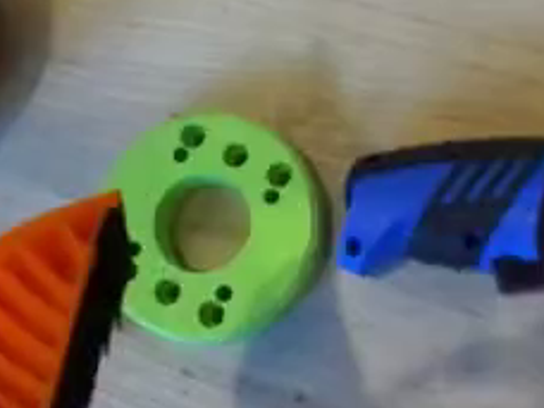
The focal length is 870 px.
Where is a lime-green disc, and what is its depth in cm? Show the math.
Location: (189, 304)
Endpoints: (208, 116), (233, 339)
Span in the image = √((233 - 208)² + (339 - 116)²) = 224 px
Physical span ≈ 9.2 cm
Distance from the camera = focal length · physical span / span in the image = 870 · 9.2 / 224 = 35.7 cm
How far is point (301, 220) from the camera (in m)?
0.339
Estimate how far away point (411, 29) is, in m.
0.379
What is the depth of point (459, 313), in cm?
34.0
